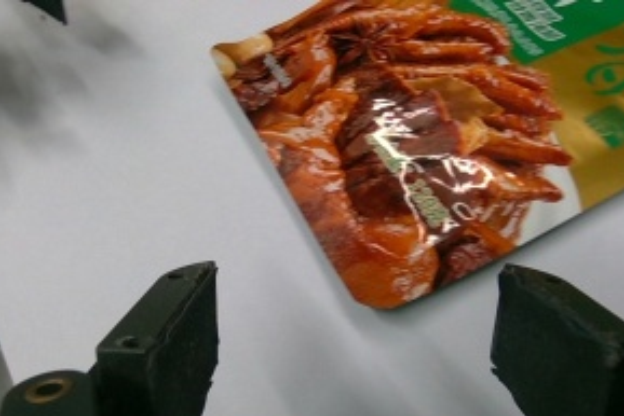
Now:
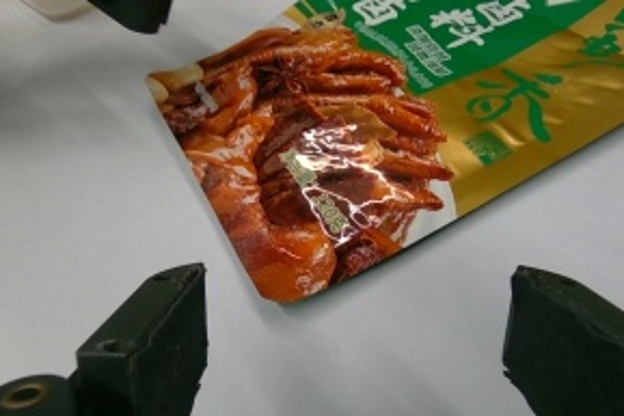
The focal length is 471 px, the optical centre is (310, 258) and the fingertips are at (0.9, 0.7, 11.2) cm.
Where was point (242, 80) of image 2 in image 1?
[318, 51]
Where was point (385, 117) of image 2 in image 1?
[487, 90]
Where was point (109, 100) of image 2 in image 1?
[170, 73]
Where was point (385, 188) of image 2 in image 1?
[490, 175]
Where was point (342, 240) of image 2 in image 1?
[442, 235]
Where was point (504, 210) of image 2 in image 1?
out of view
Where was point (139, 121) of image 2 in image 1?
[205, 98]
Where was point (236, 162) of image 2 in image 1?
[315, 144]
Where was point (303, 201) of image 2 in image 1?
[395, 189]
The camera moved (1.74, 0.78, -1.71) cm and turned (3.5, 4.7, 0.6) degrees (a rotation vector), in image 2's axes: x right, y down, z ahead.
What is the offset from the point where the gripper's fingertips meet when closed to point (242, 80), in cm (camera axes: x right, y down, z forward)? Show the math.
In image 1: (318, 51)
Lens distortion: small
With the camera's turn undone = (318, 51) rotated by (-3.5, -4.7, -0.6) degrees = (278, 84)
Parallax in x = 278 - 242 = 36 px
Pixels from centre = 278 - 310 = -32 px
Depth = (focal length · move right - pixels from centre · move ahead) / parallax = (471 · 1.74 - (-32) · (-1.71)) / 36 = (819.54 - 54.72) / 36 = 764.82 / 36 = 21.2 cm
Right of the camera = (x - centre x) · depth / focal length = (242 - 310) · 21.2 / 471 = -3.1 cm
Down from the camera = (y - centre y) · depth / focal length = (80 - 258) · 21.2 / 471 = -8.0 cm
Offset = (right, down, depth) - fingertips = (-3.1, -8.0, 21.2) - (0.9, 0.7, 11.2) = (-4.0, -8.7, 10.0) cm
Is that point where the fingertips would close? no
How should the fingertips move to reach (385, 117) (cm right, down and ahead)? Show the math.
In image 1: (487, 90)
Lens distortion: small
With the camera's turn undone = (487, 90) rotated by (-3.5, -4.7, -0.6) degrees = (440, 124)
Parallax in x = 440 - 385 = 55 px
Pixels from centre = 440 - 310 = 130 px
Depth = (focal length · move right - pixels from centre · move ahead) / parallax = (471 · 1.74 - 130 · (-1.71)) / 55 = (819.54 - (-222.3)) / 55 = 1041.84 / 55 = 18.9 cm
Right of the camera = (x - centre x) · depth / focal length = (385 - 310) · 18.9 / 471 = 3.0 cm
Down from the camera = (y - centre y) · depth / focal length = (117 - 258) · 18.9 / 471 = -5.7 cm
Offset = (right, down, depth) - fingertips = (3.0, -5.7, 18.9) - (0.9, 0.7, 11.2) = (2.1, -6.4, 7.7) cm
Is that point where the fingertips would close? no
